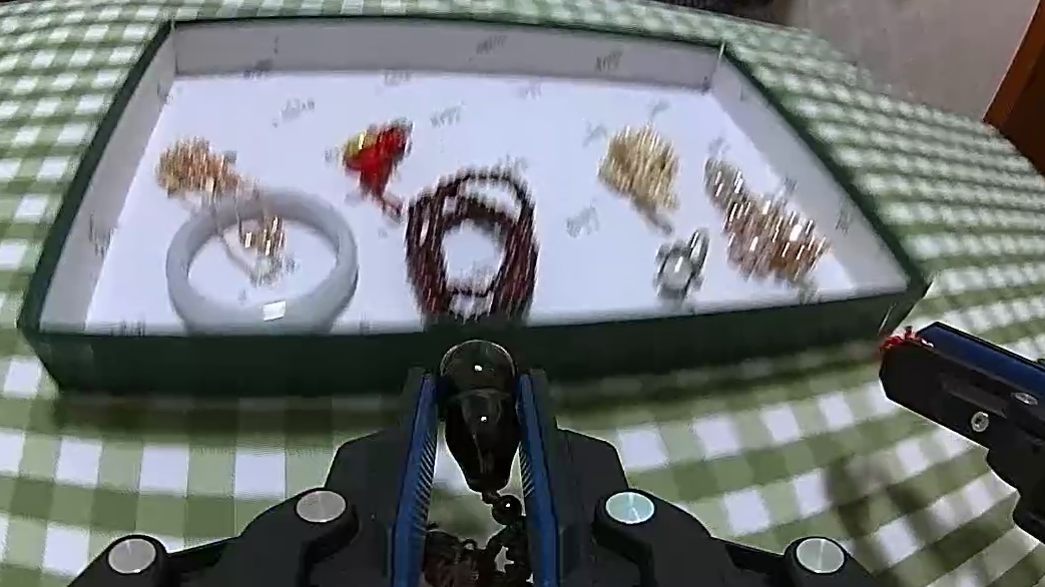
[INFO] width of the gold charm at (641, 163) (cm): 3.8
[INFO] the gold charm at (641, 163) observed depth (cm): 26.9
